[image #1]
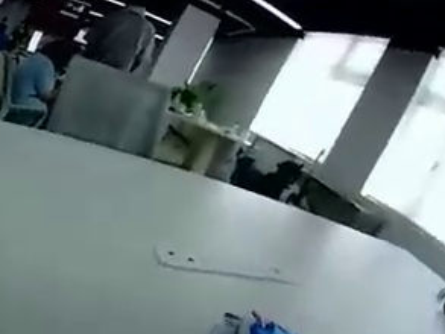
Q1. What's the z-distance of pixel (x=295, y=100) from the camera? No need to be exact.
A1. about 13 ft

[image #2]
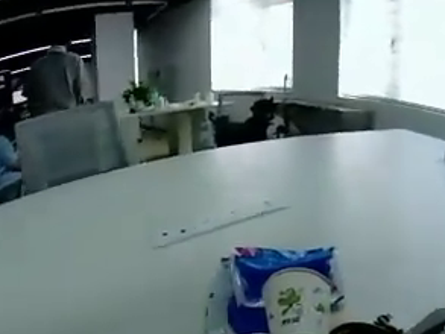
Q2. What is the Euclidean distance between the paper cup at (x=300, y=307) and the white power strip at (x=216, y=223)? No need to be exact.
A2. about 1 ft

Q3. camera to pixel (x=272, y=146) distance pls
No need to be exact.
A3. about 4 ft

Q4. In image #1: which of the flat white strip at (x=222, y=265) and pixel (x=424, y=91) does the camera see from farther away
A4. pixel (x=424, y=91)

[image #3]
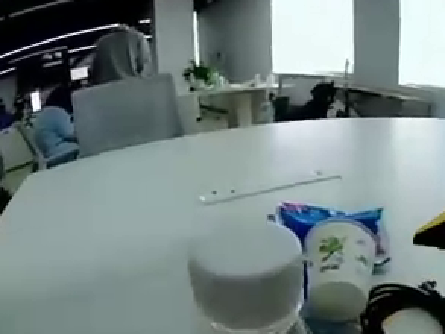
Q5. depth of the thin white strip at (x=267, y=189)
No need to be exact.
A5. about 2 ft

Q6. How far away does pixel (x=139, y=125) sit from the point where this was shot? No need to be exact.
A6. about 4 ft

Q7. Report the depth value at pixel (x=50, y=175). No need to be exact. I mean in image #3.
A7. about 3 ft

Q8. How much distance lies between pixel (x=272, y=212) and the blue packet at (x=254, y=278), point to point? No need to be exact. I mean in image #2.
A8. about 1 ft

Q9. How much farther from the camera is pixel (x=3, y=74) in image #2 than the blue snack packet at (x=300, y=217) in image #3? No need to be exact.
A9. 7 ft

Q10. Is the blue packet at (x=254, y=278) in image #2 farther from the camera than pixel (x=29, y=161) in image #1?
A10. nope

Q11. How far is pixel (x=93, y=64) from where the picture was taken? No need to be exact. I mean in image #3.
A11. about 8 ft

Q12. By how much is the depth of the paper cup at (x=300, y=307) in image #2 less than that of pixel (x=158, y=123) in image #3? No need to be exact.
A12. 4 ft

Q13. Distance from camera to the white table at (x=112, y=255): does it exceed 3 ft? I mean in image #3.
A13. nope

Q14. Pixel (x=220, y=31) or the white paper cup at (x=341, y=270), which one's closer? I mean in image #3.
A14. the white paper cup at (x=341, y=270)

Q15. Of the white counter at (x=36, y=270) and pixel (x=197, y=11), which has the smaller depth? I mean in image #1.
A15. the white counter at (x=36, y=270)

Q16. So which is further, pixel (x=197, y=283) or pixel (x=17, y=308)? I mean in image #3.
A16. pixel (x=17, y=308)

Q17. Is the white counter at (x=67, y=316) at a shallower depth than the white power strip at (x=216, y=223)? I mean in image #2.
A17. yep

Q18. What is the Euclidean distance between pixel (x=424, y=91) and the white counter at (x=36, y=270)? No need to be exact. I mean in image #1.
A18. about 11 ft

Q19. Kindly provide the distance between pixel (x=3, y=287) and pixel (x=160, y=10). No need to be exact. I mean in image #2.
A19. about 20 ft

